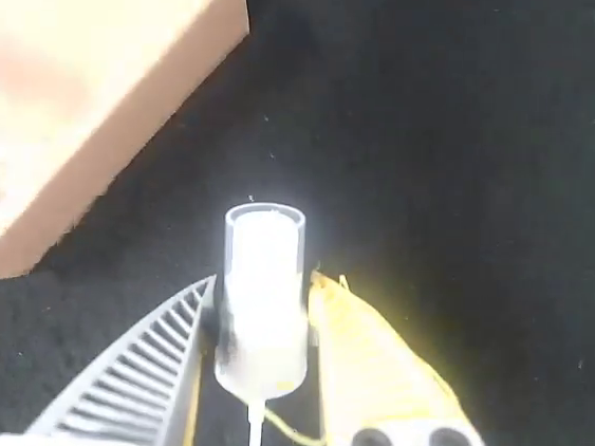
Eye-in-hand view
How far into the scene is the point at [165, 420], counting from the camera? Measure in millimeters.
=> Relative to the camera, the point at [165, 420] sits at a depth of 84 mm.
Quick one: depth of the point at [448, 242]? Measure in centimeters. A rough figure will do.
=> Relative to the camera, the point at [448, 242] sits at a depth of 23 cm.
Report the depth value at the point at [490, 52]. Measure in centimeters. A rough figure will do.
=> The point at [490, 52] appears at a camera distance of 23 cm.
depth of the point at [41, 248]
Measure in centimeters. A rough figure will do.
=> From where the picture was taken, the point at [41, 248] is about 22 cm away.
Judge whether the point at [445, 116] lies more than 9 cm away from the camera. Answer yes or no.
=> yes
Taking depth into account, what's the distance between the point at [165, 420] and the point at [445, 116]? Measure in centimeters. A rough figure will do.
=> A straight line from the point at [165, 420] to the point at [445, 116] would be 19 cm long.
